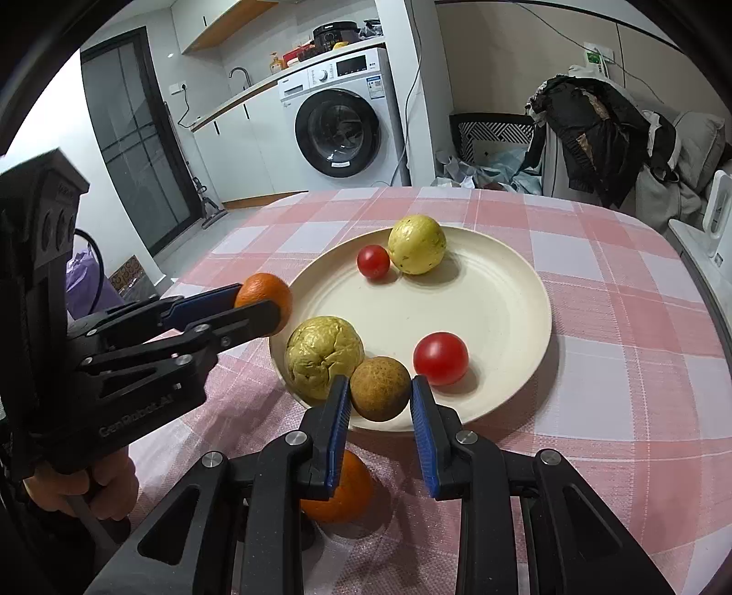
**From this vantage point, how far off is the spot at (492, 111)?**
About 1.174m.

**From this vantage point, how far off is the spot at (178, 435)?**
About 0.166m.

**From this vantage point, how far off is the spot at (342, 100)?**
About 0.968m.

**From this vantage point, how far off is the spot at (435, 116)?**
About 1.033m.

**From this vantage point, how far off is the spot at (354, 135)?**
About 1.251m.

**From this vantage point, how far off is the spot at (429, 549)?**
About 0.099m.

